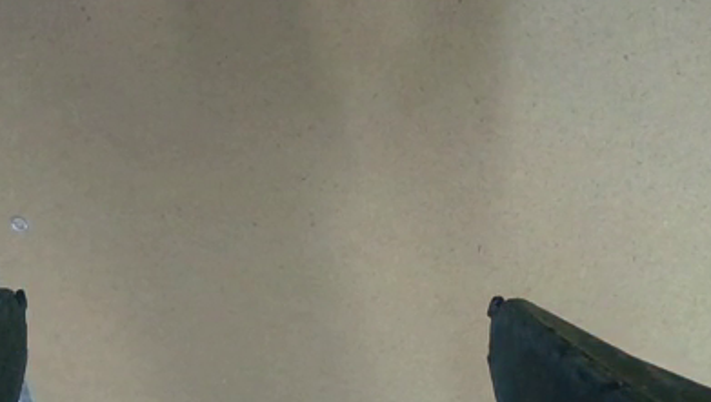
Which is further into the scene, the surface at (339, 100) or the surface at (453, 310)? Reply in plain English.

The surface at (453, 310), it's more distant.

Report the depth value at the surface at (71, 279). Reply in plain English.

About 0.228 m.

Find the distance between the surface at (453, 310) and the surface at (564, 393). Reply in plain English.

approx 0.116 m

How much distance lies between the surface at (395, 397) and the surface at (339, 100), point to point? Reply in plain English.

Roughly 0.103 m in a straight line.

farther from camera: the surface at (395, 397) or the surface at (617, 117)? Reply in plain English.

That's the surface at (395, 397).

I want to know how far the surface at (564, 393) is from the camera. Reply in plain English.

Approximately 0.113 m.

